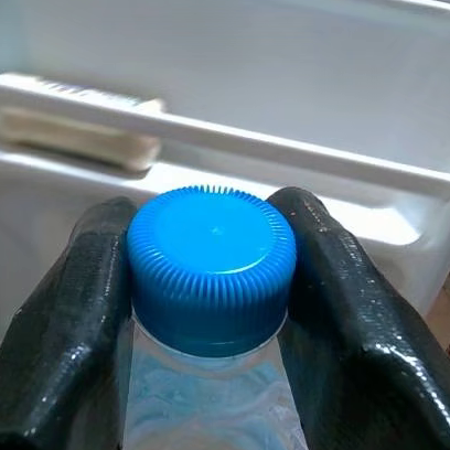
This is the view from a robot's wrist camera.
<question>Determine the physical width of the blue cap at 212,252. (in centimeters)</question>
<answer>2.6 centimeters</answer>
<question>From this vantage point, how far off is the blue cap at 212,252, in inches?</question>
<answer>2.8 inches</answer>
